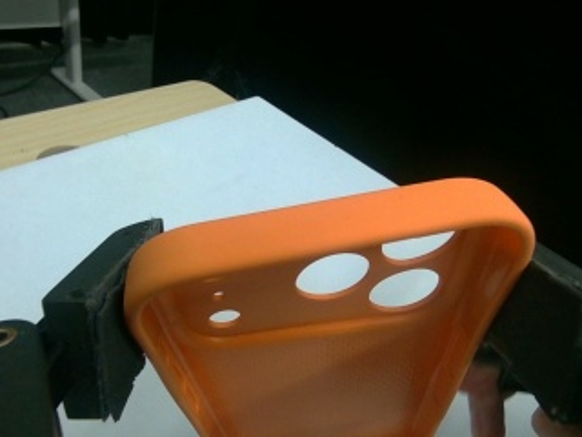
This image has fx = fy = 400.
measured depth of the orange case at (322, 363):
9.8cm.
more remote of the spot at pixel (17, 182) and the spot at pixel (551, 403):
The spot at pixel (17, 182).
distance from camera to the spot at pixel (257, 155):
40.8cm.
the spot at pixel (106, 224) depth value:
28.5cm.
